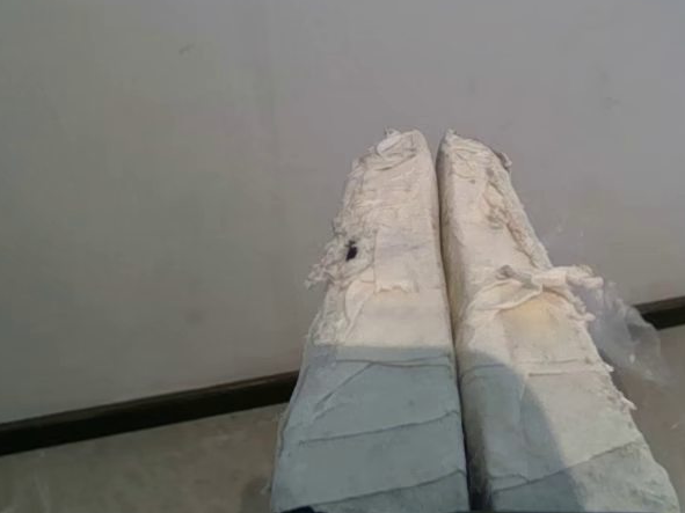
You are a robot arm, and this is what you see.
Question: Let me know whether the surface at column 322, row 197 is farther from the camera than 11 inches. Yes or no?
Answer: Yes.

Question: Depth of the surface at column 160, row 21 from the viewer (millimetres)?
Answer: Approximately 522 millimetres.

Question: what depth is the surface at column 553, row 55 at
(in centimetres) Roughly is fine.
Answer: Approximately 60 centimetres.

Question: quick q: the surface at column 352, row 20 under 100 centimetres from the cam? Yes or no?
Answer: Yes.

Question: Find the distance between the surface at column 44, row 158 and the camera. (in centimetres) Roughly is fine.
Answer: Approximately 59 centimetres.

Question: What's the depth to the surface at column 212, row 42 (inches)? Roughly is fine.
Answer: Approximately 21 inches.

